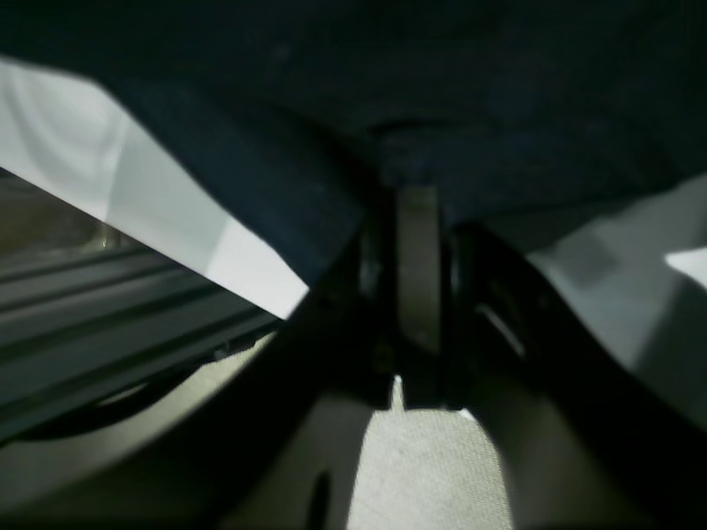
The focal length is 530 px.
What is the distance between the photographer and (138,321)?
311 mm

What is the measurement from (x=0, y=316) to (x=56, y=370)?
0.126 feet

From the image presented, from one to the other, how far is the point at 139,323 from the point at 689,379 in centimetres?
27.7

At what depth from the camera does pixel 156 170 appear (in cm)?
30.3

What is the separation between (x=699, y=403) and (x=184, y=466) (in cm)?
20.2

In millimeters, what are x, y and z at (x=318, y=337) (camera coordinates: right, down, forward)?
(-5, 10, 77)

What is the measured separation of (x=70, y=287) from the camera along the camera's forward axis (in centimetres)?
28.8

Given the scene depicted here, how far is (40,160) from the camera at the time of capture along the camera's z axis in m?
0.35

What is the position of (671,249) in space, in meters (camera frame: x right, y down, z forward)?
(0.118, -0.006, 0.179)

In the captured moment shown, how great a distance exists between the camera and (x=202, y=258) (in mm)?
303

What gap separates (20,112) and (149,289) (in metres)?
0.15

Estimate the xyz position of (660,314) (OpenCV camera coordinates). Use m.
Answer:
(0.118, 0.019, 0.187)

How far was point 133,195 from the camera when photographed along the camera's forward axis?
1.043ft

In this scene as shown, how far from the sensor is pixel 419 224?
0.10 metres

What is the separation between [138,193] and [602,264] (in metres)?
0.25

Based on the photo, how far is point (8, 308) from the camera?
25.8 centimetres

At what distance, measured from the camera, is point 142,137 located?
30.2cm
